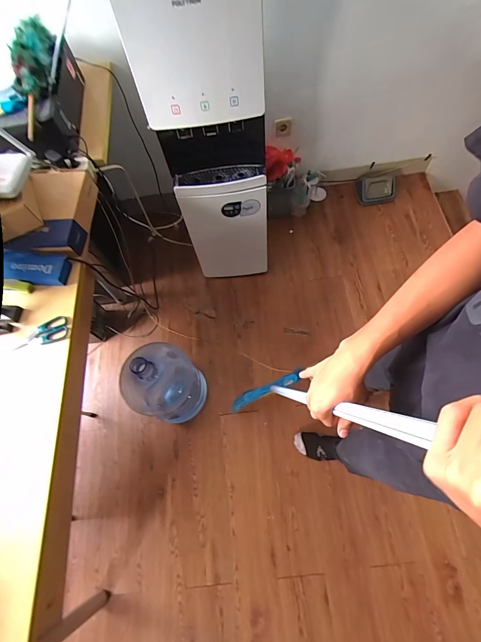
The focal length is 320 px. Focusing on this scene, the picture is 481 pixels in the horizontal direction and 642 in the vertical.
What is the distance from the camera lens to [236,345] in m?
1.506

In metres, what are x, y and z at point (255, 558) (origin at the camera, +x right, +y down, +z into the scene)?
(0.059, 0.879, 1.157)

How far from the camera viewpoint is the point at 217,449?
1.343 m

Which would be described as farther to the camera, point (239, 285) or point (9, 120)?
point (239, 285)

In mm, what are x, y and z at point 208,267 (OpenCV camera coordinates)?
(-153, -258, 1569)

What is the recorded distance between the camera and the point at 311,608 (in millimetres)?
1095

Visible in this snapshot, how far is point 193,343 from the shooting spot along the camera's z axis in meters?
1.521

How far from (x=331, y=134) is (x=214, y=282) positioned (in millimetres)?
912

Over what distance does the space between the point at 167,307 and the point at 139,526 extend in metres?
0.946

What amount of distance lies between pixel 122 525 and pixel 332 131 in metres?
1.949

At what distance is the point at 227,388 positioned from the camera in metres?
1.434

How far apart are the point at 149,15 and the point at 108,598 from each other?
1723 millimetres

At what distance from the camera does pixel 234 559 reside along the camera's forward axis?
116.1cm

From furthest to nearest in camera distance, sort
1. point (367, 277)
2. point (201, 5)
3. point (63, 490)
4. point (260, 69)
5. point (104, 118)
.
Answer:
1. point (367, 277)
2. point (104, 118)
3. point (63, 490)
4. point (260, 69)
5. point (201, 5)

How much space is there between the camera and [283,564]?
1149 mm

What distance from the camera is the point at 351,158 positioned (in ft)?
5.504

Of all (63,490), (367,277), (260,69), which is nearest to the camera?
(260,69)

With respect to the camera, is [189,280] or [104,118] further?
[189,280]

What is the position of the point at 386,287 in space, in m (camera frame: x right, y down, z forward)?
(0.718, -0.164, 1.551)

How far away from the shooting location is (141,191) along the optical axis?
5.481ft

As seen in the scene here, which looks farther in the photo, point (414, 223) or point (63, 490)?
point (414, 223)

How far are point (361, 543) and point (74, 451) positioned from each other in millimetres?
1115

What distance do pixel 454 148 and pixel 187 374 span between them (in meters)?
1.701
